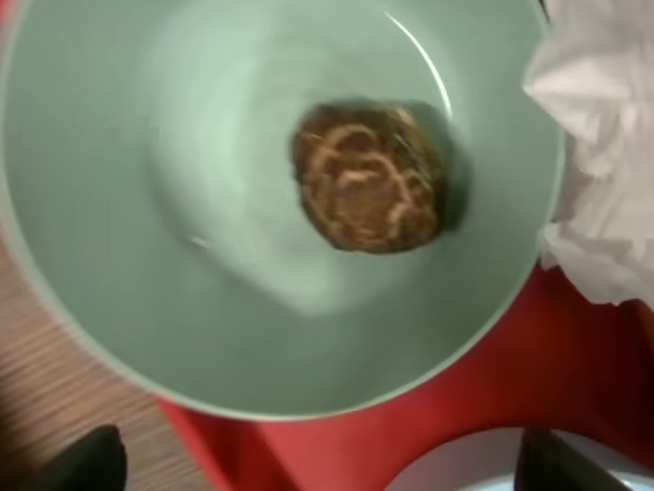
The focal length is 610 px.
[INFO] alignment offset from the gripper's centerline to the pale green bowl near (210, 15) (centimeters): 3.1 to the left / 5.6 up
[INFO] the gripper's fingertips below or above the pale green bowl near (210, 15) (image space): below
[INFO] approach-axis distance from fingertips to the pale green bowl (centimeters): 10.2
